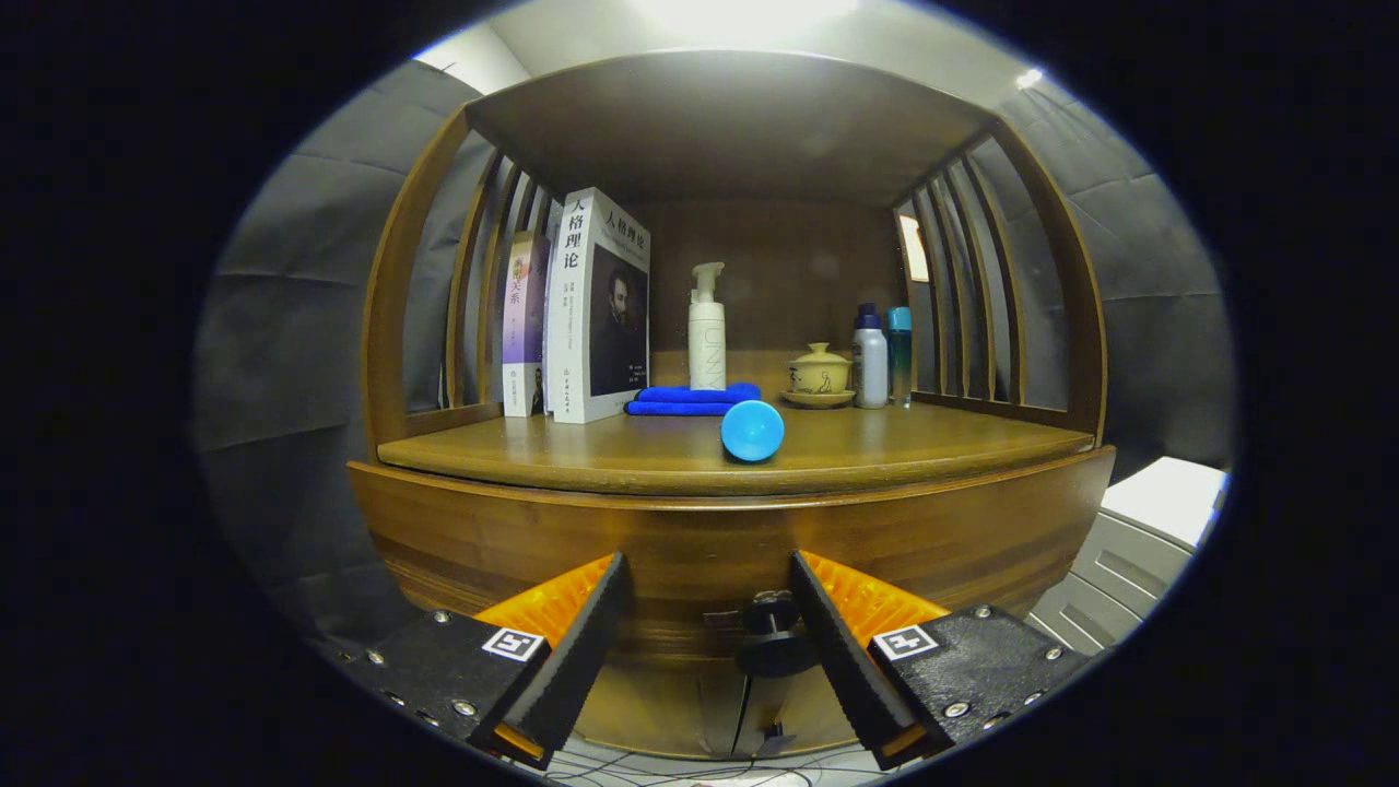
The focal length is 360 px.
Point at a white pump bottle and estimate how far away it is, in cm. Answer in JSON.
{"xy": [707, 327], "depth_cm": 40.8}
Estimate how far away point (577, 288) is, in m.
0.296
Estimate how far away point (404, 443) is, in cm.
19.0
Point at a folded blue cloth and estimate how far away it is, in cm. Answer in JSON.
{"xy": [689, 396], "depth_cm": 36.7}
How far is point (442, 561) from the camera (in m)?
0.148
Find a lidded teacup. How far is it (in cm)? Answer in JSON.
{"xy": [821, 371], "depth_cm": 39.2}
